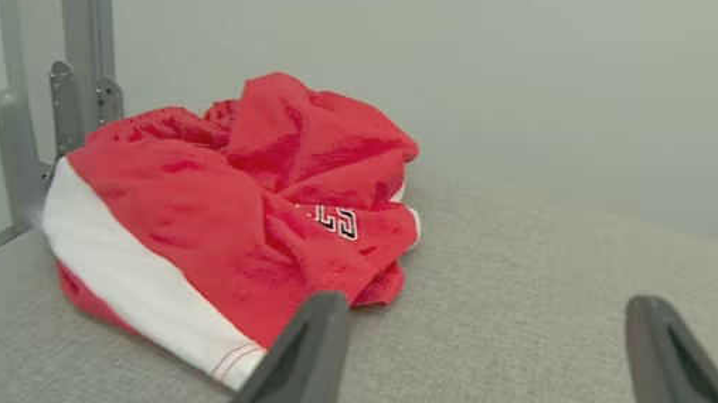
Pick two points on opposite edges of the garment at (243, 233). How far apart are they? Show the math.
True size ≈ 18.2 cm
Edges: (64, 288), (402, 186)
Size in pixels = √((402 − 64)² + (288 − 186)²) = 353 px
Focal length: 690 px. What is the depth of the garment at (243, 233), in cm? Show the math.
Distance from the camera = focal length × true size / size in pixels = 690 × 18.2 / 353 = 35.6 cm
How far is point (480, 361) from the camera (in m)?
0.314
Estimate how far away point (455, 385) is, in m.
0.297
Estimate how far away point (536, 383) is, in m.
0.306
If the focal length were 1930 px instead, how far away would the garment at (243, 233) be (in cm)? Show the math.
Distance from the camera = focal length × true size / size in pixels = 1930 × 18.2 / 353 = 99.5 cm
